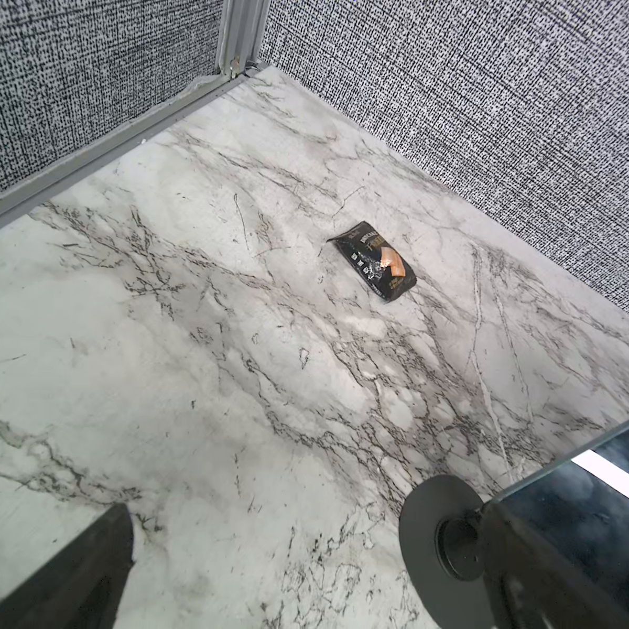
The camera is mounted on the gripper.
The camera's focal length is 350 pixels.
is the black snack packet too wide for a gripper opening of 0.09 metres? Return a boolean. false
To head to the black snack packet, should the dark round stand @ (438, 522) move down or up in the image? up
